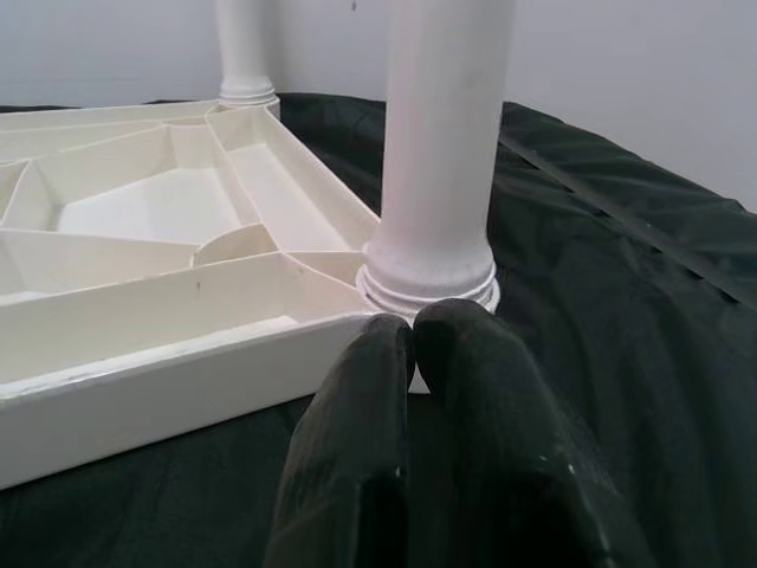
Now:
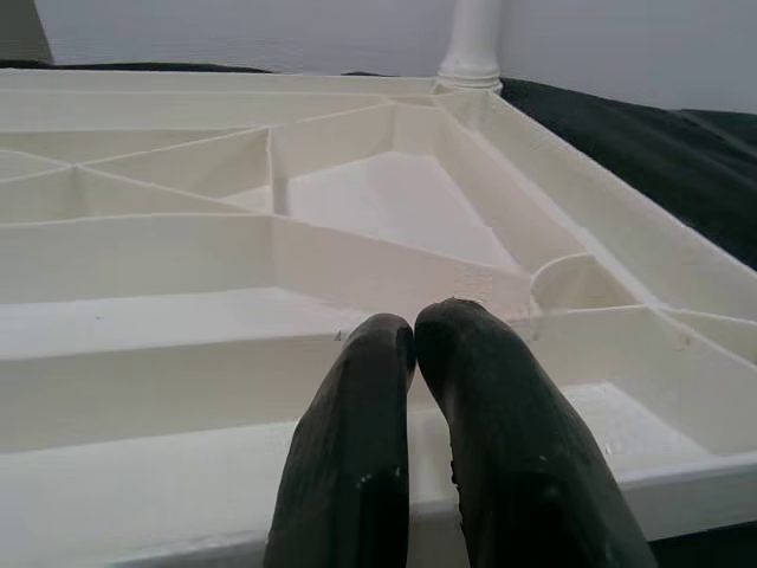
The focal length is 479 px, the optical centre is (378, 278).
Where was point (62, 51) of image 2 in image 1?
out of view
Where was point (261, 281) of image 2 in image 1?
out of view
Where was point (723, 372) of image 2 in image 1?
[296, 279]
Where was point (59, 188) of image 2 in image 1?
out of view
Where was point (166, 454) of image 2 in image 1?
out of view
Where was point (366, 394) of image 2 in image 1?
on the gripper
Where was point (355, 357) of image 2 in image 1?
on the gripper
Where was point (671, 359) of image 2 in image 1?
[280, 280]
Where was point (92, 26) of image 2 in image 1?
out of view
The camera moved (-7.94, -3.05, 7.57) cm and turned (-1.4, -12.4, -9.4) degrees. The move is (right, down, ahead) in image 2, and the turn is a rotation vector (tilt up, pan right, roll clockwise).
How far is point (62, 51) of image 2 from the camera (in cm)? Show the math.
Match in image 1: out of view, so can't triangulate
Estimated depth ≈ 45.5 cm
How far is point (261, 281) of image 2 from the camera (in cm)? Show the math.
Match in image 1: out of view, so can't triangulate
Estimated depth ≈ 17.8 cm
